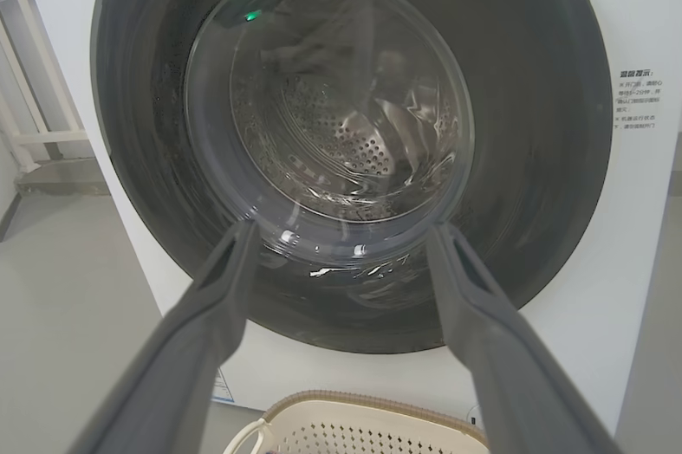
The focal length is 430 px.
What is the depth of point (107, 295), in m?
1.087
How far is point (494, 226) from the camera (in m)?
0.368
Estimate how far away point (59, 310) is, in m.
1.060
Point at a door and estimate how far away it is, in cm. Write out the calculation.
Pixel: (141, 69)
Endpoints: (94, 103), (611, 103)
Span in the image = 611 - 94 = 517 px
Actual span ≈ 46.8 cm
Distance from the camera = focal length × actual span / span in the image = 430 × 46.8 / 517 = 38.9 cm
